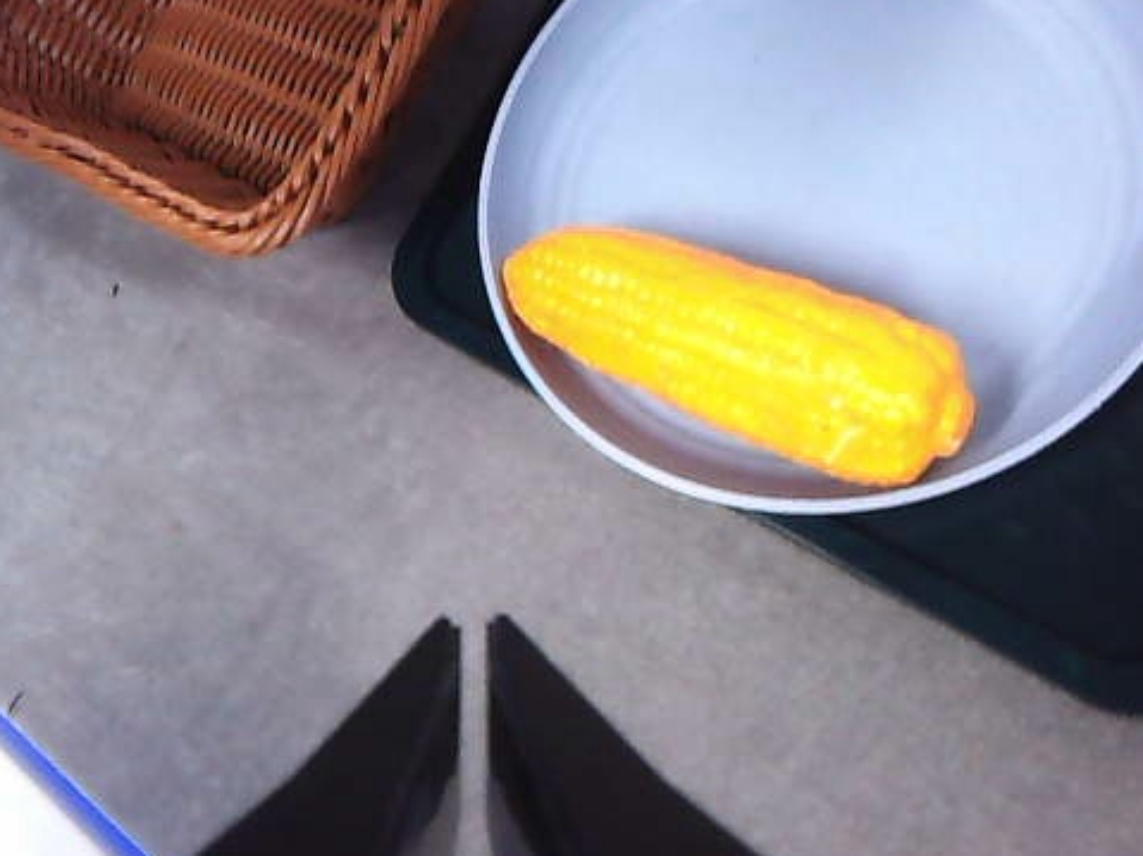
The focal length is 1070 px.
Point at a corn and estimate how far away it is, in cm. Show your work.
Pixel: (738, 351)
Edges: (504, 263), (971, 433)
Size in the image = √((971 - 504)² + (433 - 263)²) = 497 px
True size ≈ 13.5 cm
Distance from the camera = focal length × true size / size in the image = 1070 × 13.5 / 497 = 29.1 cm
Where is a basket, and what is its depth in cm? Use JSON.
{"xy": [199, 48], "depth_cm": 43.6}
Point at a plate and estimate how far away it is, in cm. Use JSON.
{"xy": [1022, 36], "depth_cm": 31.2}
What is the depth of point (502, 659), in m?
0.107
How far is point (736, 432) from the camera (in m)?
0.291
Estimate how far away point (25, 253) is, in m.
0.456
